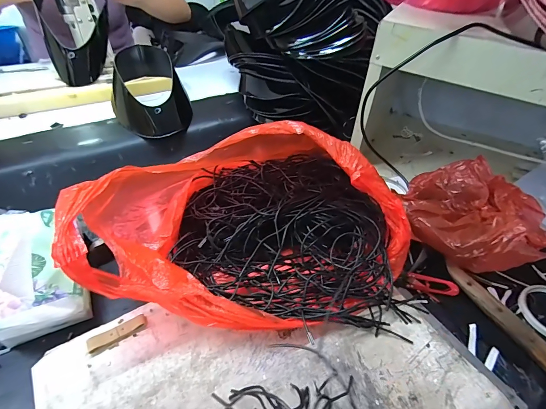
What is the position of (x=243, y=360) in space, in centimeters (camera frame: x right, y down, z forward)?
(-3.2, 17.2, 33.5)

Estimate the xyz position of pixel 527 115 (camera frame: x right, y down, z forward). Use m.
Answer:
(0.490, -0.171, 0.585)

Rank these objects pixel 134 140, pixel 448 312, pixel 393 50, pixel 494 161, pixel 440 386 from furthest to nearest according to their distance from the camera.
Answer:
pixel 494 161 → pixel 134 140 → pixel 393 50 → pixel 448 312 → pixel 440 386

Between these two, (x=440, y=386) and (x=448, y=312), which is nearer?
(x=440, y=386)

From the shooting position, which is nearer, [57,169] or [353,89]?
[57,169]

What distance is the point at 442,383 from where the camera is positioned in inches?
12.74

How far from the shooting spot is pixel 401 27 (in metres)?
0.442

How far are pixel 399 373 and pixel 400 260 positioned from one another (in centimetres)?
12.8

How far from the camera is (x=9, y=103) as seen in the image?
58.9 centimetres

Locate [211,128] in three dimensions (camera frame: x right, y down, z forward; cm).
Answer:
(-12.3, -15.3, 60.8)

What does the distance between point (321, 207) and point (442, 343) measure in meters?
0.217

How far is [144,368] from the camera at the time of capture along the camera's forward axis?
1.062 feet

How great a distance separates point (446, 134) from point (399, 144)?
15.0 cm

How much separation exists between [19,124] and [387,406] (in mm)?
745

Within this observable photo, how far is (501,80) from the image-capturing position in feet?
1.368

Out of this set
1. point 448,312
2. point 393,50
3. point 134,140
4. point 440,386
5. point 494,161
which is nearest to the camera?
point 440,386

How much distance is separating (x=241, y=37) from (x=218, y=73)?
5.63 inches

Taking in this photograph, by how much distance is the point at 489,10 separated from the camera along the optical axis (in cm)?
52.6

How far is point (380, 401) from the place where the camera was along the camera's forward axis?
310 mm

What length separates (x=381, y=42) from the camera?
467mm

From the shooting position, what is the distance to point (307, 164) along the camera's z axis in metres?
0.508

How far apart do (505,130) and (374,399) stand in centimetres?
62.8

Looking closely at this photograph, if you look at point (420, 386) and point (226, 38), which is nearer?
point (420, 386)
